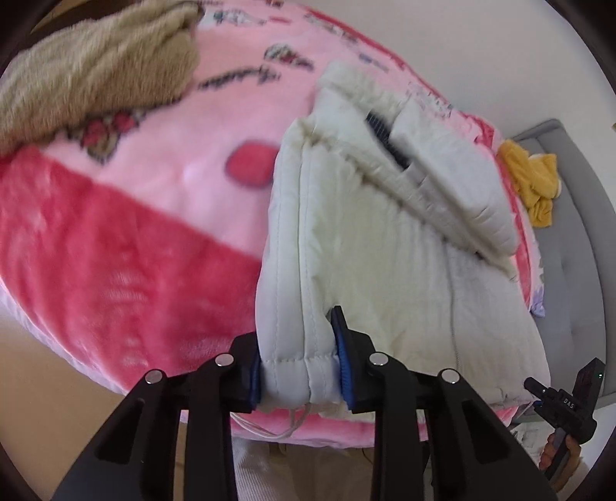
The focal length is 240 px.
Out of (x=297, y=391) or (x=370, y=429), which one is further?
(x=370, y=429)

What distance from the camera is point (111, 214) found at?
15.2cm

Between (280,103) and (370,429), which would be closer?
(370,429)

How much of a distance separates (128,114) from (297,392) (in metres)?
0.313

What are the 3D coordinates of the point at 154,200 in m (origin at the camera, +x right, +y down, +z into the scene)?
(-0.132, -0.051, 0.174)

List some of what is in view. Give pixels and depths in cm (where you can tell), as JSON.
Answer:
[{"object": "yellow garment", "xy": [535, 181]}, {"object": "cream padded jacket", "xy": [385, 247], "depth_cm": 23.5}, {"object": "tan fleece garment", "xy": [89, 73]}, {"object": "white drawstring", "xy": [278, 436]}, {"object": "pink blanket", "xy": [116, 231], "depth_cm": 15.1}, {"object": "grey headboard", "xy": [578, 239]}]

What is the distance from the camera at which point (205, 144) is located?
0.689 ft

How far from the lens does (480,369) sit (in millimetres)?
247

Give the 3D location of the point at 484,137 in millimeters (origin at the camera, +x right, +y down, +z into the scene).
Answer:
(849, -575, 773)

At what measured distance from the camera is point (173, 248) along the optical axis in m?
0.170

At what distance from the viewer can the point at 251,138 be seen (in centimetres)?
23.6

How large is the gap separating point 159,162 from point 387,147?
0.847ft

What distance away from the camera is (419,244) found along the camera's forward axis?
0.870ft

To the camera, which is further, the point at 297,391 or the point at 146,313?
the point at 146,313

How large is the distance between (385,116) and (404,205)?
0.454 ft

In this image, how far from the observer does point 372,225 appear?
0.768 feet

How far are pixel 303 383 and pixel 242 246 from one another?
13.7cm

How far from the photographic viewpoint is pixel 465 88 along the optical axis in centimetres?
81.8
